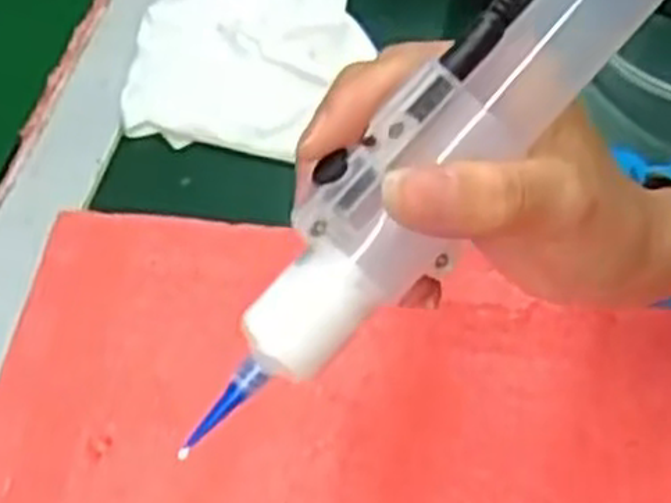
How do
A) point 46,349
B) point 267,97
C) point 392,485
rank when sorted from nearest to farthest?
point 392,485 < point 46,349 < point 267,97

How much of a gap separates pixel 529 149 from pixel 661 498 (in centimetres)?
15.3

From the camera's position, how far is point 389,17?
510 mm

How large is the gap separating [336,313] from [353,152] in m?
0.040

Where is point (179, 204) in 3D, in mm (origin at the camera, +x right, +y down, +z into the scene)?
(-65, -20, 452)

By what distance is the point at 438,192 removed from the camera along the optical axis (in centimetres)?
24.2

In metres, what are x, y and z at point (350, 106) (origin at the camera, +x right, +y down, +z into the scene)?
(0.004, -0.035, 0.253)

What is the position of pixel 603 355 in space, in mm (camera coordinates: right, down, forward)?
(97, 38, 376)

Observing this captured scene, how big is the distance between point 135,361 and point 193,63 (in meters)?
0.136

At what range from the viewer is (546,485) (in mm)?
358

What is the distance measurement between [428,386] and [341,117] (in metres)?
0.154

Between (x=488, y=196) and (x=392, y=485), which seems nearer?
(x=488, y=196)

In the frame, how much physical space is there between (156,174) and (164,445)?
0.129 m

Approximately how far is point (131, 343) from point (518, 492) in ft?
0.495

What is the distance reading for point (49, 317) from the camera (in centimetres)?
41.1

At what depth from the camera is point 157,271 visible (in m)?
0.416

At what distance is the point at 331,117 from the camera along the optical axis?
0.823ft

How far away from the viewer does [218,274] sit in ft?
1.360

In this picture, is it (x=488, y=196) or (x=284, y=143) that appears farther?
(x=284, y=143)

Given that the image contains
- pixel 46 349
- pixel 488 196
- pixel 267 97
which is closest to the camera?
pixel 488 196

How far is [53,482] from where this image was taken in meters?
0.378

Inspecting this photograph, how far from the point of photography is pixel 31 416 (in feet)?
1.286
